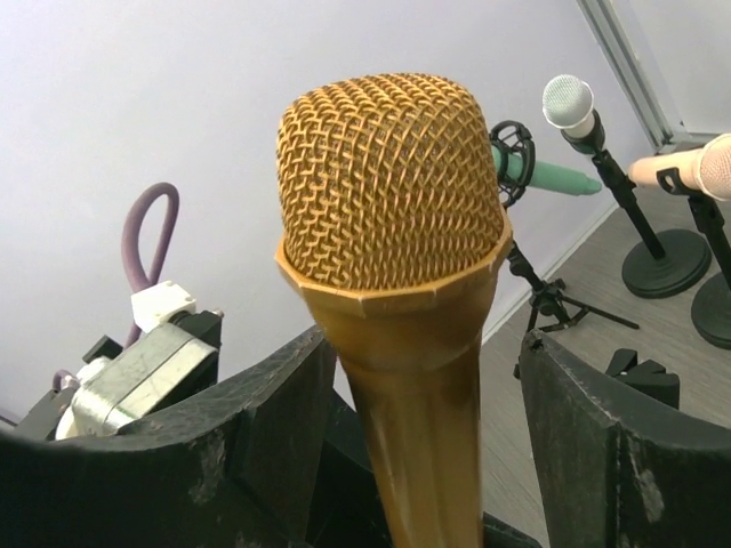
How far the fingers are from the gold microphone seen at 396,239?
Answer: About 2.4 inches from the gold microphone seen at 396,239.
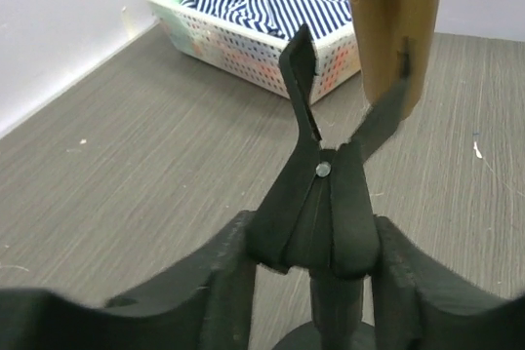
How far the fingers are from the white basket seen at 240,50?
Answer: About 16.1 inches from the white basket seen at 240,50.
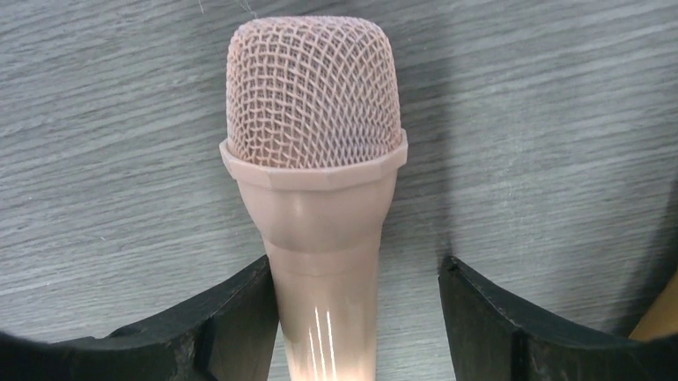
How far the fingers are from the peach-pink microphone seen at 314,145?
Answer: About 2.8 inches from the peach-pink microphone seen at 314,145.
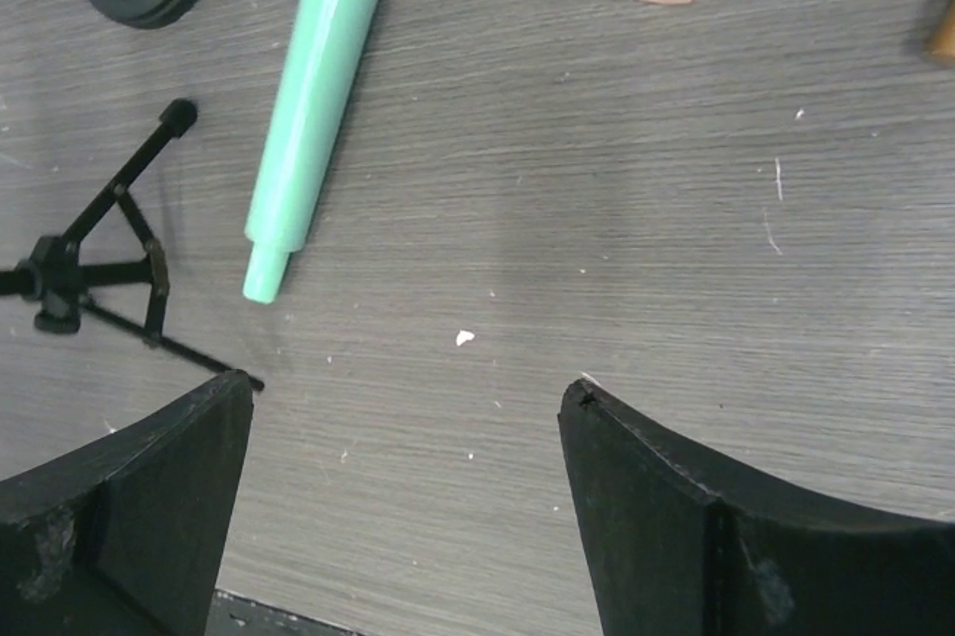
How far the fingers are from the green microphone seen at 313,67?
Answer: About 7.9 inches from the green microphone seen at 313,67.
